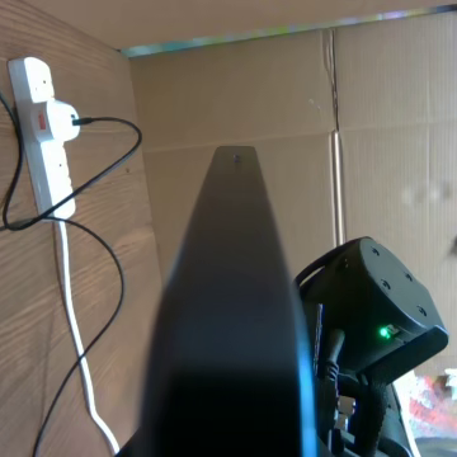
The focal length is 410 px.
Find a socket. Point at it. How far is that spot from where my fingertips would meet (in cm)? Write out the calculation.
Where the fingertips would meet: pixel (209, 375), depth ≈ 9.5 cm
Socket: pixel (42, 112), depth ≈ 49.3 cm
Forward = object depth - fingertip depth = 49.3 - 9.5 = 39.8 cm
Right of the fingertips ≈ -20.5 cm
Down from the fingertips ≈ -17.4 cm
Total distance = √(forward² + right² + down²) = √(39.8² + (-20.5)² + (-17.4)²) = 48.0 cm
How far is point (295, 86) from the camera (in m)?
0.903
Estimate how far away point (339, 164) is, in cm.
92.6
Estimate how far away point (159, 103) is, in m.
0.947
